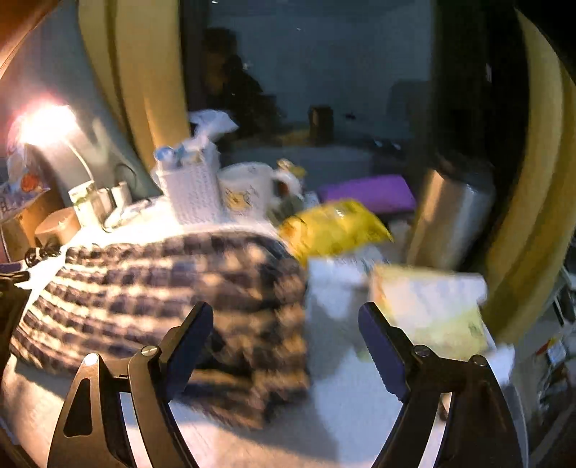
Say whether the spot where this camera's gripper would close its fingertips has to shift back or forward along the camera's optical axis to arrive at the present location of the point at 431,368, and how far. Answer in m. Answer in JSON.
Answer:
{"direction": "back", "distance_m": 0.073}

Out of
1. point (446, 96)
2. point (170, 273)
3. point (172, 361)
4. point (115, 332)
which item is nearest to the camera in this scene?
point (172, 361)

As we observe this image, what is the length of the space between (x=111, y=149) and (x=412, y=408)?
54.5 centimetres

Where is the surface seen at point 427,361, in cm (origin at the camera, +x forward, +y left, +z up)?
(6.0, -5.2, -4.3)

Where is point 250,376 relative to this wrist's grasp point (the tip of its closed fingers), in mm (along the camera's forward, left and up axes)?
(31, 32, -74)

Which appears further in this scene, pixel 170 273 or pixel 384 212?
pixel 384 212

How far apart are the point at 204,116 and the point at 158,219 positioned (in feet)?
0.734

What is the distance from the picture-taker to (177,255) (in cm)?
27.5

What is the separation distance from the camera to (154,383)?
0.169 feet

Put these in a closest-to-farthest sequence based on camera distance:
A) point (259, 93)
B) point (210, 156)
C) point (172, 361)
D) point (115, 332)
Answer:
point (172, 361), point (115, 332), point (210, 156), point (259, 93)

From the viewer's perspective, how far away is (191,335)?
8.4 cm

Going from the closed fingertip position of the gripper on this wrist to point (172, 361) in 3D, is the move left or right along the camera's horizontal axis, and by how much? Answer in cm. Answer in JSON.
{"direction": "left", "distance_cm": 4.3}

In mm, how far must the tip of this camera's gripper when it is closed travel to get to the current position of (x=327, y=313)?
113

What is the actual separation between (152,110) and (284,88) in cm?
27.5

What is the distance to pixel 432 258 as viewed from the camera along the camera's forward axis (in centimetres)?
20.6

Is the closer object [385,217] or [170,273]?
[170,273]

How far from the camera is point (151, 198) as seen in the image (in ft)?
1.447

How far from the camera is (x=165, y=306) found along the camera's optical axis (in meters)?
0.213

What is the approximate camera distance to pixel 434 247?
0.198 m

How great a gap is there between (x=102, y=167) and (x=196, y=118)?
250mm

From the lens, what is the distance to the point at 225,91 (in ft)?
1.179

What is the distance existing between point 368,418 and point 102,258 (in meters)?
0.451

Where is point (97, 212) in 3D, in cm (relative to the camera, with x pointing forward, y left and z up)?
(37.8, 44.8, 7.7)

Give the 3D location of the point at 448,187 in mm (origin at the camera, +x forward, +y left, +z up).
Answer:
(155, -147, 52)

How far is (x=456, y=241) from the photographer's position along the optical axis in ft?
0.586

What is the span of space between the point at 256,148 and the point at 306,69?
0.221 meters

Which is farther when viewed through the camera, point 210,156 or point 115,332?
point 210,156
